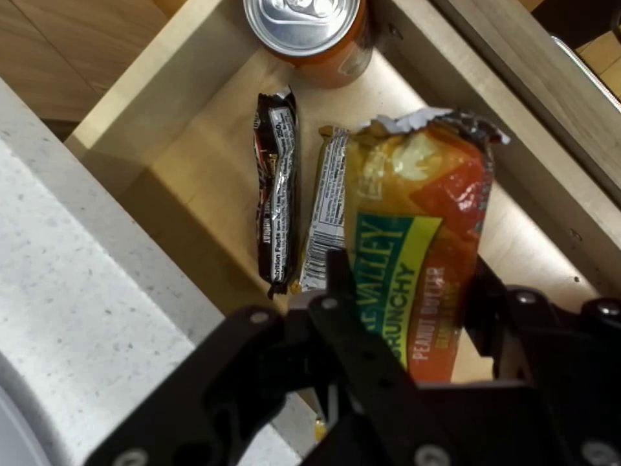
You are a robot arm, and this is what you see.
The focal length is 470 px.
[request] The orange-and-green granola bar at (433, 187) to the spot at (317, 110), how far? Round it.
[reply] 0.21 m
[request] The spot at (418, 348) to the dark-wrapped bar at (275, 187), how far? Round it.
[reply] 0.17 m
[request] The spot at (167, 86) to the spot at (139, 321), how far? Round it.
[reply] 0.14 m
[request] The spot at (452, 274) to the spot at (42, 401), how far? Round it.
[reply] 0.18 m
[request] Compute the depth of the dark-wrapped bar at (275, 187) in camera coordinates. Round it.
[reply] 0.30 m
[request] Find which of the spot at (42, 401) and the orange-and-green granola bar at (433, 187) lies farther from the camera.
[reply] The spot at (42, 401)
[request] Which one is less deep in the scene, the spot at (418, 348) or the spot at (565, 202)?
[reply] The spot at (418, 348)
